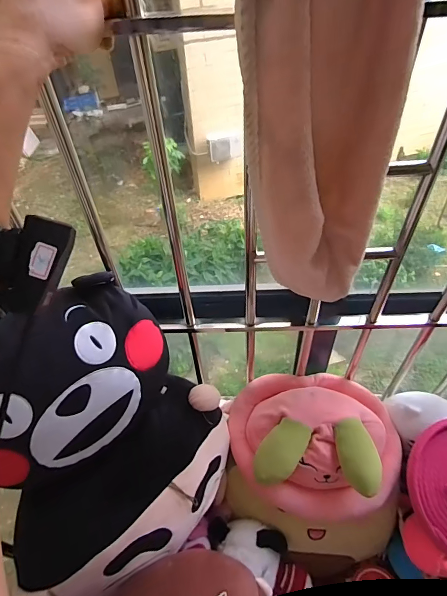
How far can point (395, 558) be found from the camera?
0.817 meters

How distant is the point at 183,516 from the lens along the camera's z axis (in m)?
0.612

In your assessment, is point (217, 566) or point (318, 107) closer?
point (318, 107)

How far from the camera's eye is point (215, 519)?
771mm

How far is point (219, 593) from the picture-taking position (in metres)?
0.524

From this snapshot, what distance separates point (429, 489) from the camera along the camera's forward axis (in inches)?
27.44

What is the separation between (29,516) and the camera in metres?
0.597

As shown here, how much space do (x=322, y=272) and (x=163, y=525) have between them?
0.459 metres

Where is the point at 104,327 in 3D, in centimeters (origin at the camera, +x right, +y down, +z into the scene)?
(-17.6, 4.3, 54.5)

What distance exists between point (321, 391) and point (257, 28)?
0.638m

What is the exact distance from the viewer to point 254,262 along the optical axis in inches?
22.35

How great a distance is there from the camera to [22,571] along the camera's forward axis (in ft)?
1.933

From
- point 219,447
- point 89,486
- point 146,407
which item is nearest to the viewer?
point 89,486

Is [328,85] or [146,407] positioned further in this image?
[146,407]

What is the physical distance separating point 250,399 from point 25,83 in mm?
692

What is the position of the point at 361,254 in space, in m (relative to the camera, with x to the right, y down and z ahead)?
(0.174, -0.054, 0.466)

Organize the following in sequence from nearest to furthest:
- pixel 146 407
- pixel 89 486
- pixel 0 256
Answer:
pixel 0 256 → pixel 89 486 → pixel 146 407

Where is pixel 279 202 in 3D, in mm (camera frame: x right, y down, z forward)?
(59, -100, 390)

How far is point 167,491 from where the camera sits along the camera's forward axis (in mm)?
583

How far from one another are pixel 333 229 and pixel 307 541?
0.681 meters

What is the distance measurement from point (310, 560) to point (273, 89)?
869mm

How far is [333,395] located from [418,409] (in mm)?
194

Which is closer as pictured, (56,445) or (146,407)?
(56,445)
